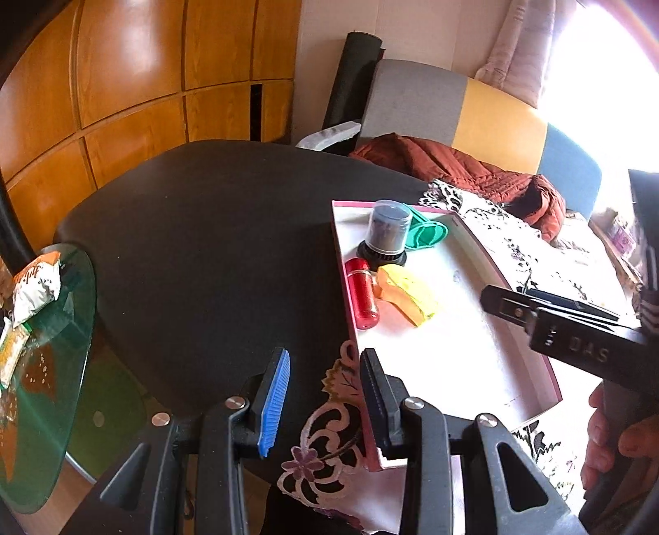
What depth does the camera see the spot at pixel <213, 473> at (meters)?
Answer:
0.046 meters
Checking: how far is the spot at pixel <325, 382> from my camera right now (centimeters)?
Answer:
18.3 centimeters
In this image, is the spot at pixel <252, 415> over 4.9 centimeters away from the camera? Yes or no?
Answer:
Yes
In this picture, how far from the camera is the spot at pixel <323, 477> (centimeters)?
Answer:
13.8 centimeters
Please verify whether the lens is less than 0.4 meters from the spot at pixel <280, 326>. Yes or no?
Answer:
Yes
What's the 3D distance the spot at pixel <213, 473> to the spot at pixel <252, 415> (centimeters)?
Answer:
2.7 centimeters
